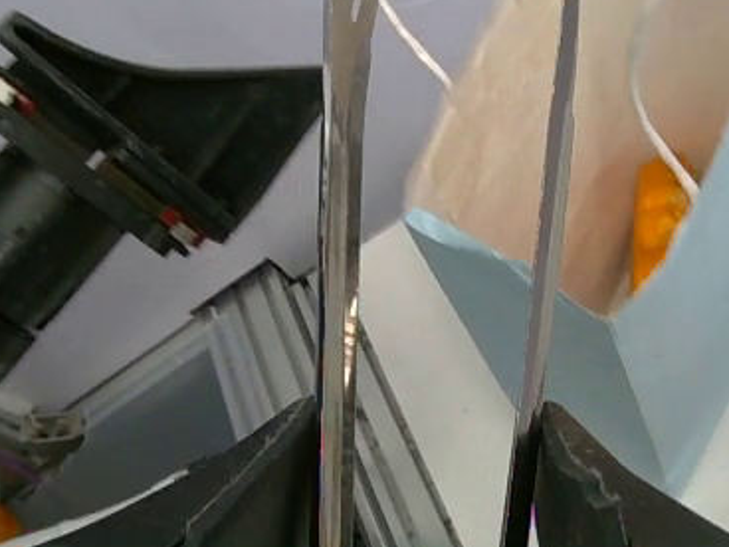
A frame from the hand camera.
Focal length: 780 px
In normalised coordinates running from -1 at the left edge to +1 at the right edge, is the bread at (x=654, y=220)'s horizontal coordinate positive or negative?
positive
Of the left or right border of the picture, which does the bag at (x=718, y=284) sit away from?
left
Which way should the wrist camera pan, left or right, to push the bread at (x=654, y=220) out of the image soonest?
left
